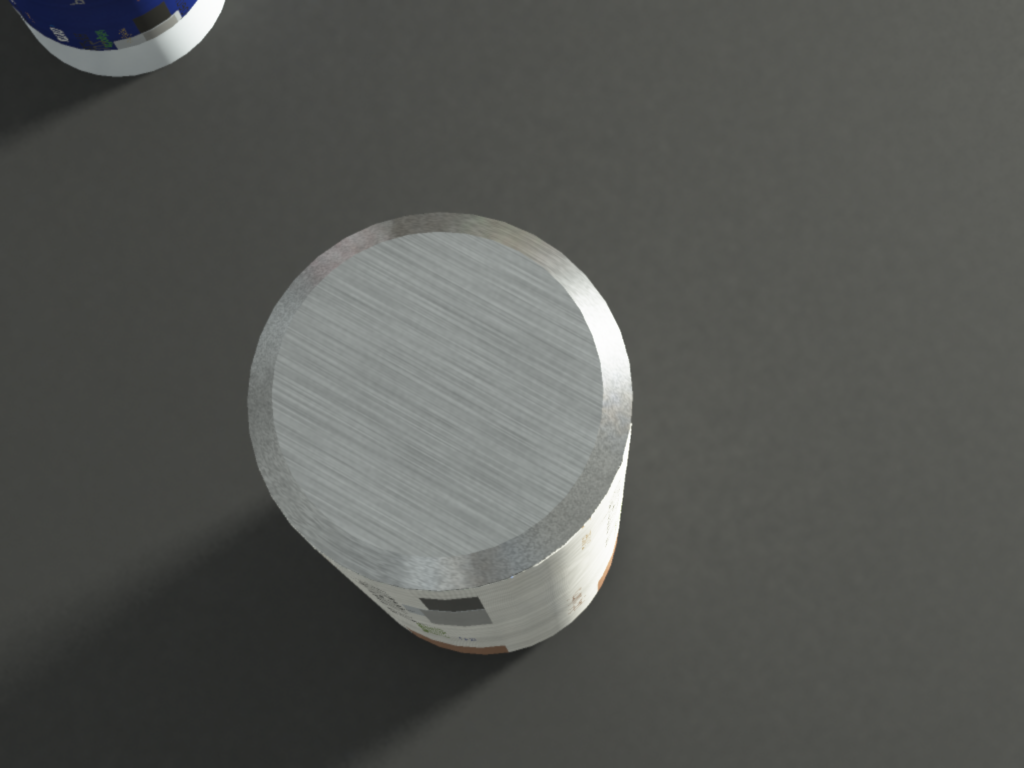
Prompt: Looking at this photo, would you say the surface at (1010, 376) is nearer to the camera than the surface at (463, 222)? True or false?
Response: false

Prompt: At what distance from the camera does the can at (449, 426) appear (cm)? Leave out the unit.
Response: 26.1

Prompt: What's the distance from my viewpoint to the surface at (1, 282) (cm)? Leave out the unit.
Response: 40.8

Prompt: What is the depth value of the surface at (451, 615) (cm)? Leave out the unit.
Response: 29.8

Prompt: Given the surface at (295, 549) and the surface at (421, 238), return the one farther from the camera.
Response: surface at (295, 549)

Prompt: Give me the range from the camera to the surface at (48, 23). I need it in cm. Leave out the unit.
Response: 39.1

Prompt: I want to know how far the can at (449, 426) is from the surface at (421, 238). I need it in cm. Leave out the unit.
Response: 2.7

